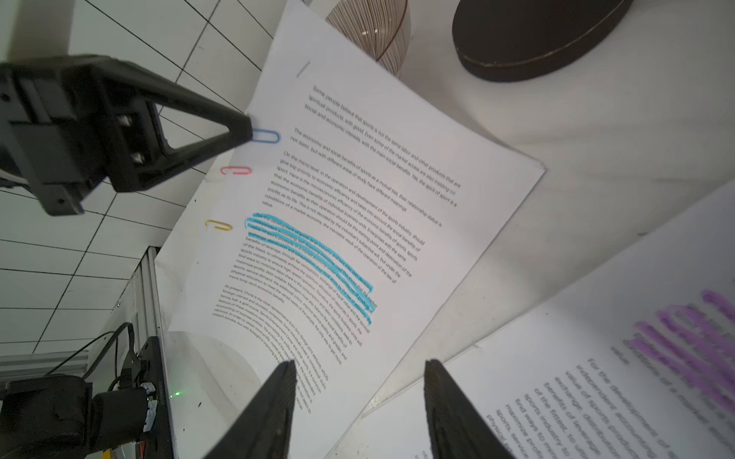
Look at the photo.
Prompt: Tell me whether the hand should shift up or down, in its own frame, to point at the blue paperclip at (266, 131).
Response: Up.

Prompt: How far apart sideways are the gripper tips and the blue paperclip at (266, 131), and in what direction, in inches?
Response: Left by 2.8 inches.

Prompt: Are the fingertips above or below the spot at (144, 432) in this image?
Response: Above.

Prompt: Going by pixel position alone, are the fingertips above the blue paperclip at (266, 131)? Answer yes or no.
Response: No.

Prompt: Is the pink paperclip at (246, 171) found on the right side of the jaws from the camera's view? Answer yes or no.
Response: No.

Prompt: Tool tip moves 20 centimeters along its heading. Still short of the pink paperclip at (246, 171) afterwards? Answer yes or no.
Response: No.

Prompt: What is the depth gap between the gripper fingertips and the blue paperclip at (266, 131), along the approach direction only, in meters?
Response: 0.144 meters.

